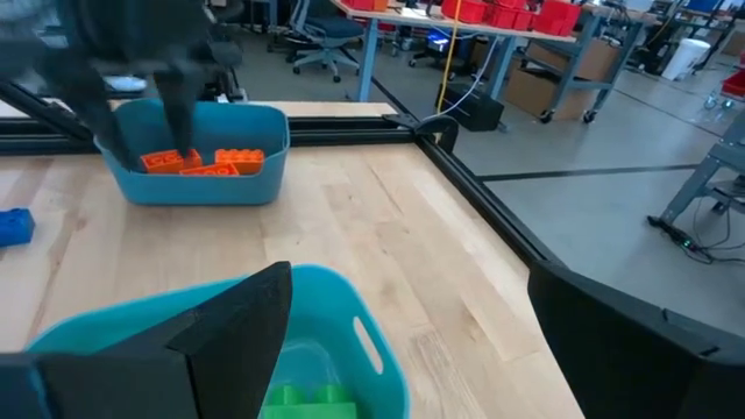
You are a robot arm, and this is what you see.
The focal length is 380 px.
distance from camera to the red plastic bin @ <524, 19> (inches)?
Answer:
106.3 inches, roughly.
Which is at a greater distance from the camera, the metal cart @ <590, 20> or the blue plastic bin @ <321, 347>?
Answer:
The metal cart, by depth.
